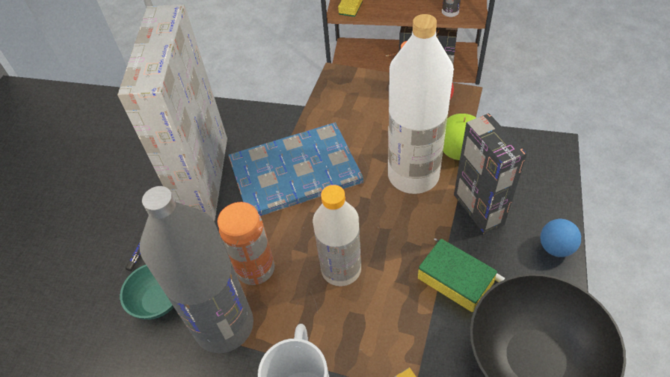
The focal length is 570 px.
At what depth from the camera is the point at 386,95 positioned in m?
1.095

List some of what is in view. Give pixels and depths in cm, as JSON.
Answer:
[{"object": "sponge", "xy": [456, 274], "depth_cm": 81.4}, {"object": "bottle", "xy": [194, 271], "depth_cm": 62.7}, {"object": "book", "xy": [294, 169], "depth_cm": 97.7}, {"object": "jar", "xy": [246, 242], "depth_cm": 76.6}]

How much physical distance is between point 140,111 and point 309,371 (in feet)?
1.352

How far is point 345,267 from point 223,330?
189 millimetres

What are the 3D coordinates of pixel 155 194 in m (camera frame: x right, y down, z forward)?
(-0.185, 0.007, 0.584)

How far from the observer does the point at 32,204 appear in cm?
98.7

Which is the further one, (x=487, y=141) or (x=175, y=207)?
(x=487, y=141)

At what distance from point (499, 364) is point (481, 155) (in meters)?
0.285

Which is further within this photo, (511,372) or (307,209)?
(307,209)

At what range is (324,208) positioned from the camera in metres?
0.735

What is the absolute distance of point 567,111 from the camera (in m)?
1.988

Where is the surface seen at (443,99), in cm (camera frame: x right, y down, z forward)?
(15.2, -12.4, 79.4)

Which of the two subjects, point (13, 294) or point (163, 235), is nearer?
point (163, 235)

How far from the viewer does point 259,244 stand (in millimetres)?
789

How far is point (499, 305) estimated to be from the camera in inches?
30.91

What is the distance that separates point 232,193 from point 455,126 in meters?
0.394

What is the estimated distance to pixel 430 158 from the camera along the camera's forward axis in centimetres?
88.2

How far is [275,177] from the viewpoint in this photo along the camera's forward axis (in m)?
0.969
